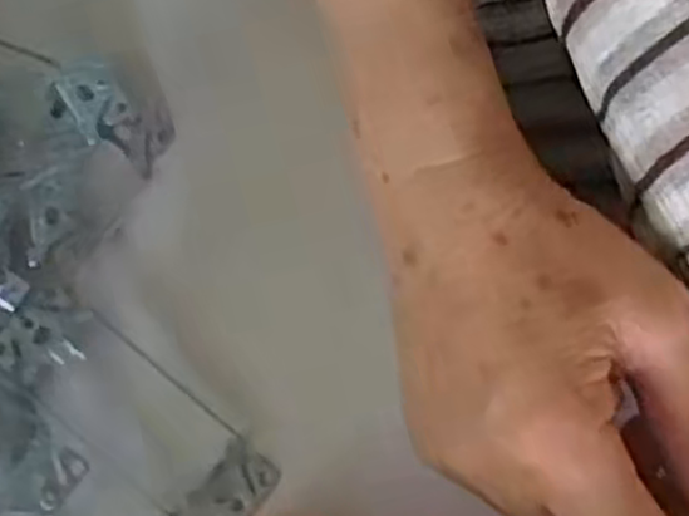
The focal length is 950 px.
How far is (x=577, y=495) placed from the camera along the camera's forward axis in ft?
0.854

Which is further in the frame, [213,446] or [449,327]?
[213,446]

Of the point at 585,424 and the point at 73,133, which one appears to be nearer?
the point at 585,424

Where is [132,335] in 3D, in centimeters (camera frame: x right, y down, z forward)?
(-7.6, 2.7, 34.3)

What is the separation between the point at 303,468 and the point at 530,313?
11.5 centimetres

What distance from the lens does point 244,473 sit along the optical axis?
33.9 cm

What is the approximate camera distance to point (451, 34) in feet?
0.972

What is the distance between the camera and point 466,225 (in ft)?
0.923

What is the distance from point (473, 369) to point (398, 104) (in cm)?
8.4

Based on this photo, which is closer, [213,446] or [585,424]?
[585,424]

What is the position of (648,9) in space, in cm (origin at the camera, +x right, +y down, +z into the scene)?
(7.7, -6.4, 24.2)

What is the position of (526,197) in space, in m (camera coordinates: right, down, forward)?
(0.053, -0.018, 0.281)

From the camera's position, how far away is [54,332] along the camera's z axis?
0.336 m

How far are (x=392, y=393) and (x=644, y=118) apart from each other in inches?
5.73

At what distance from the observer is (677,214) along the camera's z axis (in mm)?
266

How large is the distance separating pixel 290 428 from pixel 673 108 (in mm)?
175

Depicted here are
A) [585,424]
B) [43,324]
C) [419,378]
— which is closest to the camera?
[585,424]

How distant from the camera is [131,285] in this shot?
0.347 meters

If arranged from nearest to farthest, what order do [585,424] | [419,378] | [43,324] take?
[585,424] → [419,378] → [43,324]

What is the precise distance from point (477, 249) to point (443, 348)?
3.0cm

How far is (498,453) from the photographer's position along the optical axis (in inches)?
10.61

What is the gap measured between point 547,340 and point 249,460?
12.6 centimetres

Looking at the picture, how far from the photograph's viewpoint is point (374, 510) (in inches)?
13.29
